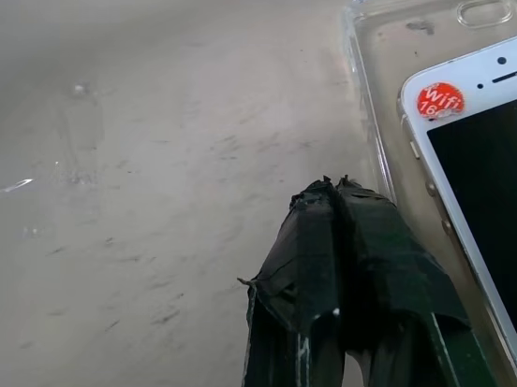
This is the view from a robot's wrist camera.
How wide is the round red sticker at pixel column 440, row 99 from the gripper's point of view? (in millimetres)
about 13 mm

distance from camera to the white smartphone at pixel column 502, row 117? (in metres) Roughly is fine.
about 0.10 m

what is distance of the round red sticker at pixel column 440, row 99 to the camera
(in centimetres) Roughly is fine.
about 10 cm

